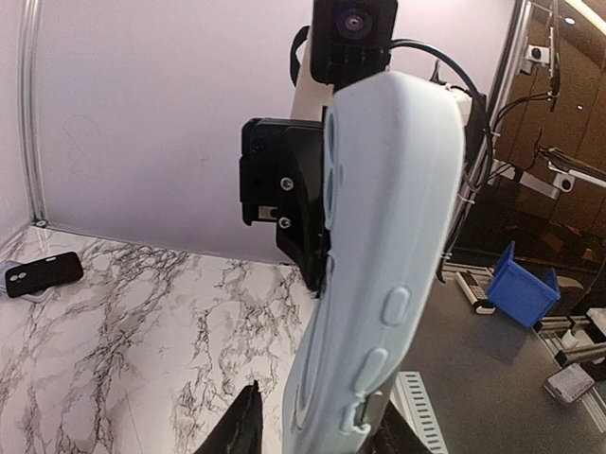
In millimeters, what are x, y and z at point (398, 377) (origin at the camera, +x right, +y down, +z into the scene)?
(137, 223, 446)

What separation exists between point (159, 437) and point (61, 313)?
26.7cm

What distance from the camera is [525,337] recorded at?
1.888 feet

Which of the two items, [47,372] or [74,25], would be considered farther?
[74,25]

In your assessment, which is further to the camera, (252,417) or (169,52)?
(169,52)

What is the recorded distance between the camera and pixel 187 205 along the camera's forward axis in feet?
2.13

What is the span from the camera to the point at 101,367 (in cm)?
34.1

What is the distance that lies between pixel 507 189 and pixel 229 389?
3.05 meters

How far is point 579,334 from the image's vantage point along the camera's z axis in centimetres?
59.6

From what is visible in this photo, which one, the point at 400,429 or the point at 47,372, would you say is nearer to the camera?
the point at 400,429

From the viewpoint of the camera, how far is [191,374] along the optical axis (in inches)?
14.93

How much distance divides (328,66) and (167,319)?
17.50 inches

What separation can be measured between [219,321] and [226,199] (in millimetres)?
276

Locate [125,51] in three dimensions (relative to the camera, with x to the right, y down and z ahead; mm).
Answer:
(-360, -356, 485)

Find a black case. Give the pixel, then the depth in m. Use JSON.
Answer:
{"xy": [42, 274], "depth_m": 0.417}

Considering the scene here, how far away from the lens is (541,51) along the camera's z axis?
1.526 ft

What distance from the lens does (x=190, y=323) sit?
45.7 centimetres

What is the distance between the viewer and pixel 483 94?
0.56m
